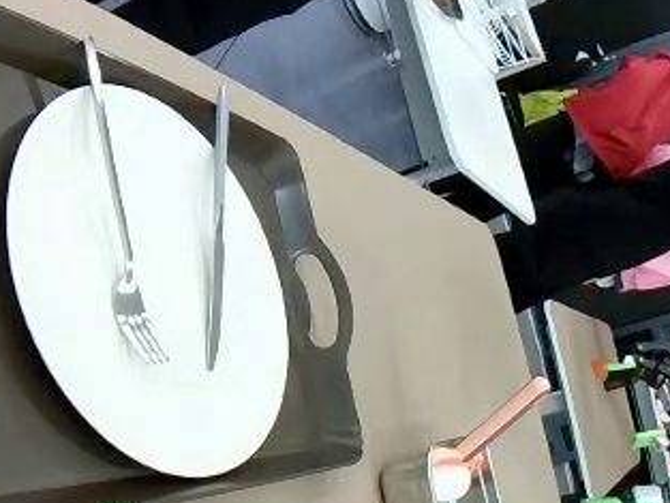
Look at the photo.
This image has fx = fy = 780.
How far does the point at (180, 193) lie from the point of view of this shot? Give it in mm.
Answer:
532
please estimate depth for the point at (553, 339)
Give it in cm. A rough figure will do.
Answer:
220
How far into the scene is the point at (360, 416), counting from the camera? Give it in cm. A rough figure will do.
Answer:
69
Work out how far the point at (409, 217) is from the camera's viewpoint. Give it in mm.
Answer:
978
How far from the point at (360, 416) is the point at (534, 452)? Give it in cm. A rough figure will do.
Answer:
57
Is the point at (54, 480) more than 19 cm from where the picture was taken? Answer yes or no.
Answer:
Yes.
